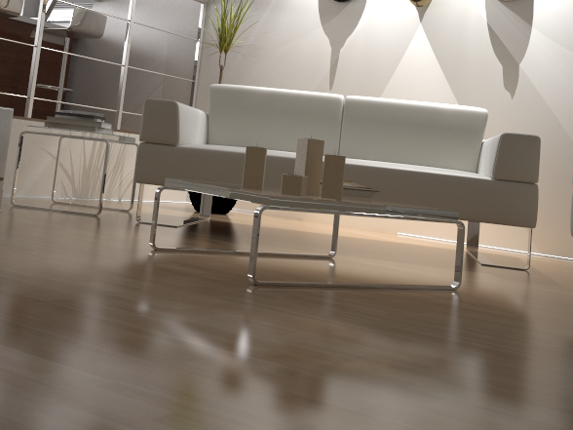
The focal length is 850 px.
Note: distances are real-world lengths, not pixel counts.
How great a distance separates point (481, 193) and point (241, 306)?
193cm

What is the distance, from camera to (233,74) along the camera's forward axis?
5.95 meters

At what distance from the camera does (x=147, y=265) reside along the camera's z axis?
2.61m

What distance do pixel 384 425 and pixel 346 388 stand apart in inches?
7.2

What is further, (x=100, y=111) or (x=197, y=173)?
(x=100, y=111)

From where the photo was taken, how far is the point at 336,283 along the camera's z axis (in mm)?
2630

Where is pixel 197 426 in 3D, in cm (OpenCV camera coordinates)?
(-11, 26, 115)

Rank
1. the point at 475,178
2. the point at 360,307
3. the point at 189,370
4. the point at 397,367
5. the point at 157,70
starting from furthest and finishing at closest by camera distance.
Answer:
the point at 157,70 > the point at 475,178 > the point at 360,307 > the point at 397,367 > the point at 189,370

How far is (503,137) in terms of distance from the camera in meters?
3.72

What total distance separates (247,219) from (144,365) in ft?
12.0

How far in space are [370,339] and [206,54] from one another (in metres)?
4.50

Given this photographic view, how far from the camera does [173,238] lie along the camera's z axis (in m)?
3.51

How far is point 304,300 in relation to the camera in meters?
2.29

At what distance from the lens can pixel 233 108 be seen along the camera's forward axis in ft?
14.7

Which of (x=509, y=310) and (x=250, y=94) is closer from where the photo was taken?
(x=509, y=310)

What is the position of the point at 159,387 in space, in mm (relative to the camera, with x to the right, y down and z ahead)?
(-187, 246, 1308)

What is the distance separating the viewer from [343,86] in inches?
216

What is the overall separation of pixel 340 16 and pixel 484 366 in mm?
4078

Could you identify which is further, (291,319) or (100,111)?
(100,111)

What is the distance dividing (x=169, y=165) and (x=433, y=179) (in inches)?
46.2

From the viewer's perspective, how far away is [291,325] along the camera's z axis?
1.93m

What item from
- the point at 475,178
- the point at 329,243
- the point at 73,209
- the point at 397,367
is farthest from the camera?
the point at 73,209

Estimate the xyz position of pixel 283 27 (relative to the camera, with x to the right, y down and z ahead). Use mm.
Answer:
(-18, -1267, 5737)
